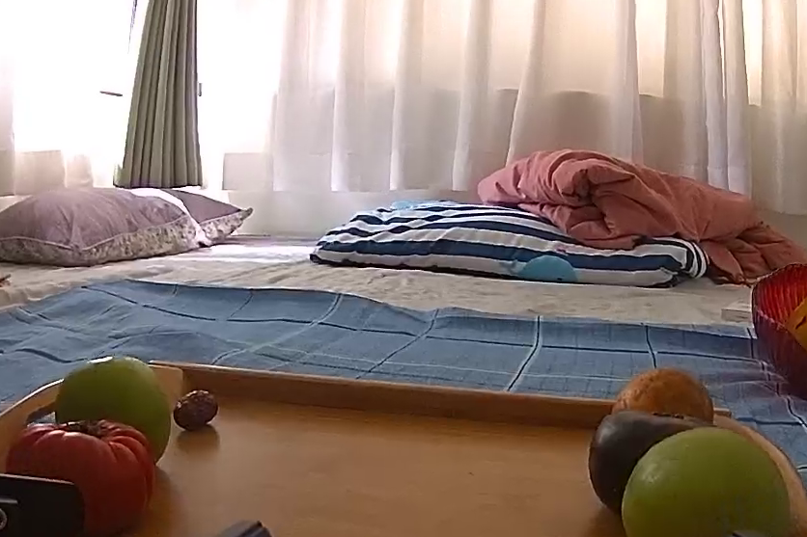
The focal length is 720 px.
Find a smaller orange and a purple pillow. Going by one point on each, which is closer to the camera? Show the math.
Smaller orange: at (666, 391), depth ≈ 35.5 cm
Purple pillow: at (61, 227), depth ≈ 122.6 cm
Depths: 35.5 < 122.6
Closer to the camera: smaller orange
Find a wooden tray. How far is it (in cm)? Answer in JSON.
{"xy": [473, 483], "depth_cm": 33.6}
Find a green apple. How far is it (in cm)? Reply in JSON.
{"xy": [699, 488], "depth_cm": 22.9}
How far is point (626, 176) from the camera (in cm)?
120.3
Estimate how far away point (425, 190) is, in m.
1.79
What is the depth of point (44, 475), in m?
0.22
